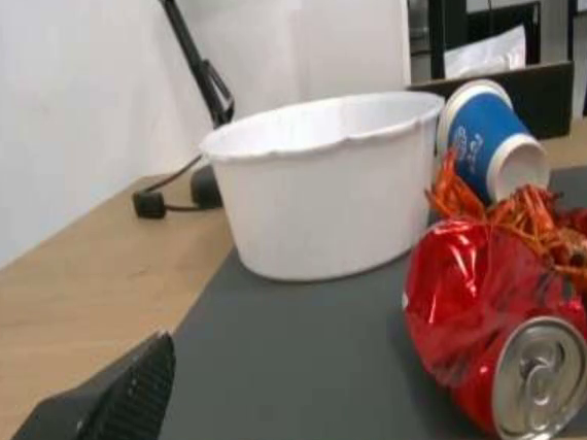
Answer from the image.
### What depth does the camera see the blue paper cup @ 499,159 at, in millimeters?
460

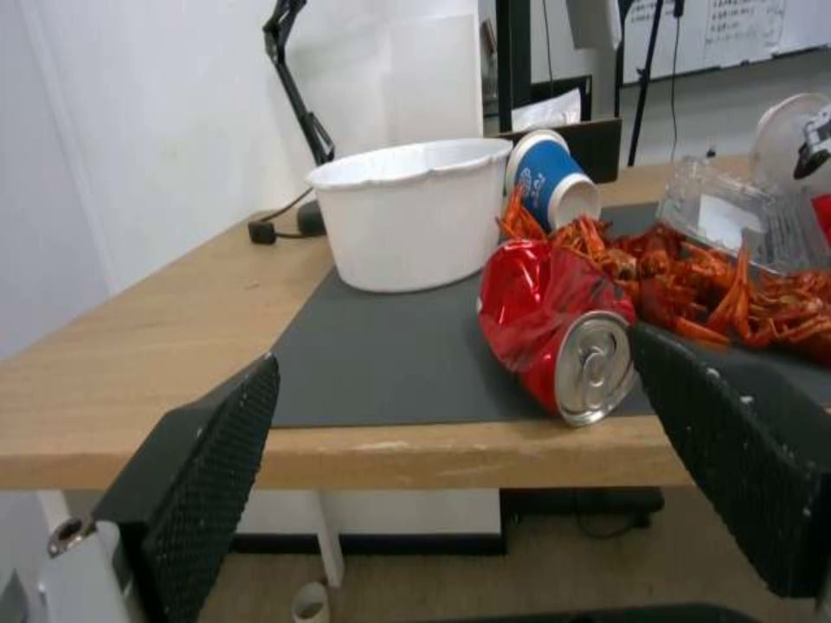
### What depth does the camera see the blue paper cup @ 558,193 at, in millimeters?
456

